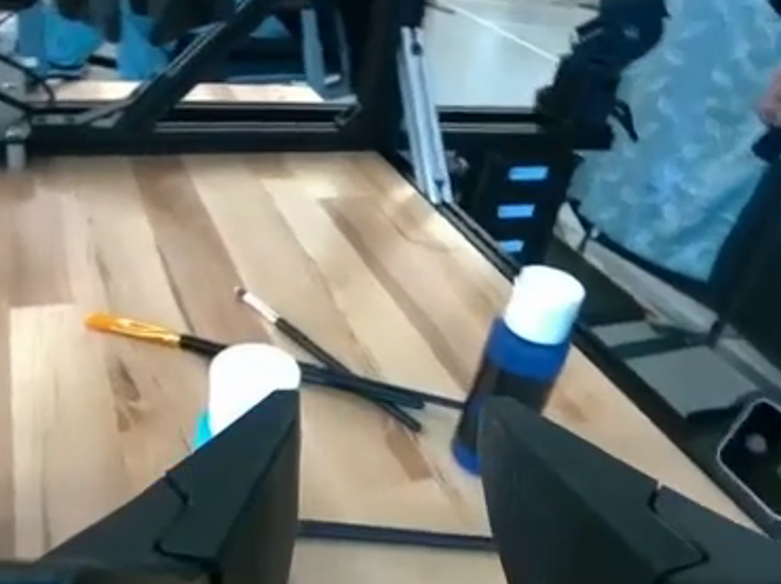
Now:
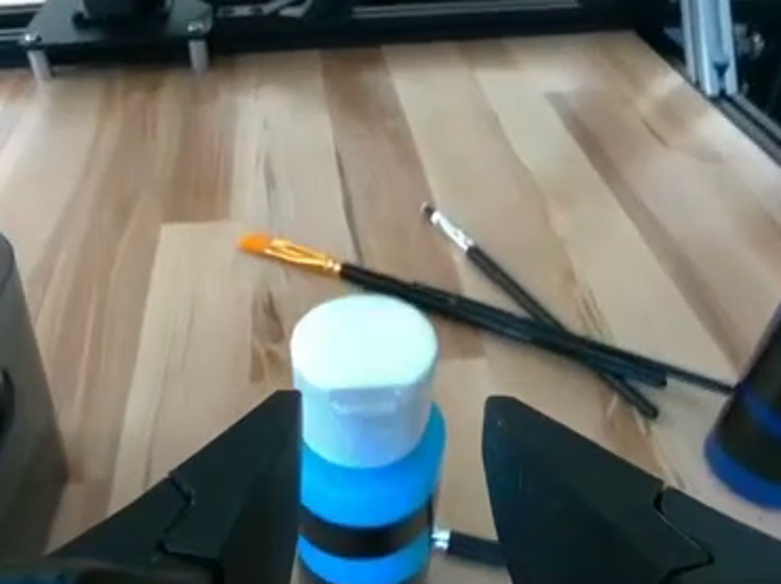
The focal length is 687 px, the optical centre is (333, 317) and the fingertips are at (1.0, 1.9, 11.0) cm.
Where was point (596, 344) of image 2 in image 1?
[374, 382]
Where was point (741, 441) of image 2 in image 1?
[472, 436]
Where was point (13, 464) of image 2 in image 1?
out of view
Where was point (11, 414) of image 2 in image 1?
out of view
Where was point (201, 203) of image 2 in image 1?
[43, 290]
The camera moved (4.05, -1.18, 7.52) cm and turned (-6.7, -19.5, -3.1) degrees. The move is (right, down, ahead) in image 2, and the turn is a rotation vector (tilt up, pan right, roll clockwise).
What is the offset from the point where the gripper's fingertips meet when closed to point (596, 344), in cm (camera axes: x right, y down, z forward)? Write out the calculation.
Same point in image 1: (374, 382)
Lens distortion: small
With the camera's turn undone = (374, 382) rotated by (6.7, 19.5, 3.1) degrees = (621, 312)
Parallax in y = 312 - 344 = -32 px
Pixels from centre = 312 - 317 = -5 px
Depth = (focal length * move down - pixels from centre * move ahead) / parallax = (687 * (-1.18) - (-5) * 7.52) / (-32) = (-810.66 - (-37.6)) / (-32) = -773.06 / (-32) = 24.2 cm
Right of the camera = (x - centre x) * depth / focal length = (596 - 333) * 24.2 / 687 = 9.3 cm
Down from the camera = (y - centre y) * depth / focal length = (344 - 317) * 24.2 / 687 = 1.0 cm
From the fingertips = (right, down, depth) - fingertips = (9.3, 1.0, 24.2) - (1.0, 1.9, 11.0) = (8.3, -0.9, 13.2) cm
Between the fingers? no
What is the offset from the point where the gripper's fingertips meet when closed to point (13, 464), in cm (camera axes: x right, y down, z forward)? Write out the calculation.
Same point in image 1: out of view, so can't triangulate
Depth ≈ 17.8 cm
Right of the camera = (x - centre x) * depth / focal length = (13 - 333) * 17.8 / 687 = -8.3 cm
Down from the camera = (y - centre y) * depth / focal length = (464 - 317) * 17.8 / 687 = 3.8 cm
From the fingertips = (right, down, depth) - fingertips = (-8.3, 3.8, 17.8) - (1.0, 1.9, 11.0) = (-9.3, 1.9, 6.8) cm
Between the fingers? no
